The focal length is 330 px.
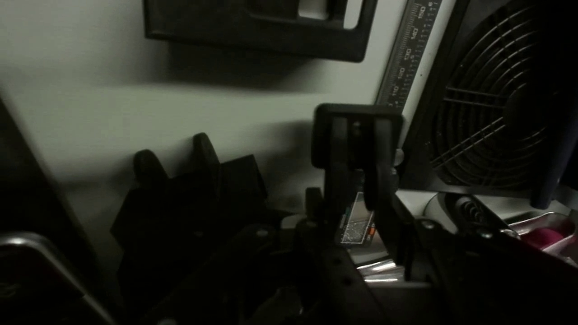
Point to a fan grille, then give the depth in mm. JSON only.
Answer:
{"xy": [492, 99], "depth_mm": 188}

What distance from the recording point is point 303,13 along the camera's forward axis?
0.162m

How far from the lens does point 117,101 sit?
163mm

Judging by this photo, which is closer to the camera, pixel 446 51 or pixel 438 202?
pixel 446 51

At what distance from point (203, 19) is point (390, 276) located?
208 millimetres

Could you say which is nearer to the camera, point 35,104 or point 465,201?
point 35,104

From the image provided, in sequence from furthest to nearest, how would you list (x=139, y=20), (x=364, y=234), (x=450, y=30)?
(x=364, y=234), (x=450, y=30), (x=139, y=20)

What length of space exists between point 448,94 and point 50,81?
200 millimetres

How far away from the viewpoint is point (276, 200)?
0.210 metres

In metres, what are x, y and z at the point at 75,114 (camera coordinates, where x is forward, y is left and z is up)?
(0.162, 0.105, 0.024)

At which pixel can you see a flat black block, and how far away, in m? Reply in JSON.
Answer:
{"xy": [262, 31], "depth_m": 0.119}

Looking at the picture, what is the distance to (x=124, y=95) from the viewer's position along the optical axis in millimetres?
162

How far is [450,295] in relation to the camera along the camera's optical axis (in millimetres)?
81

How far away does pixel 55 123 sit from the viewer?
6.38 inches

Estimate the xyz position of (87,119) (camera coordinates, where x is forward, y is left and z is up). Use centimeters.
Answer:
(16.4, 10.0, 2.2)

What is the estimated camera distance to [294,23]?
0.120 metres

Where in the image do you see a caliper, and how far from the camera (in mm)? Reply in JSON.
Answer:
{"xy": [406, 58], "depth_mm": 174}

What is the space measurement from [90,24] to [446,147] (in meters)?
0.196

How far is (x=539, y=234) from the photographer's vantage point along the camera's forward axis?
0.790 feet

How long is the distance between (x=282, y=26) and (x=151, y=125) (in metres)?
0.091
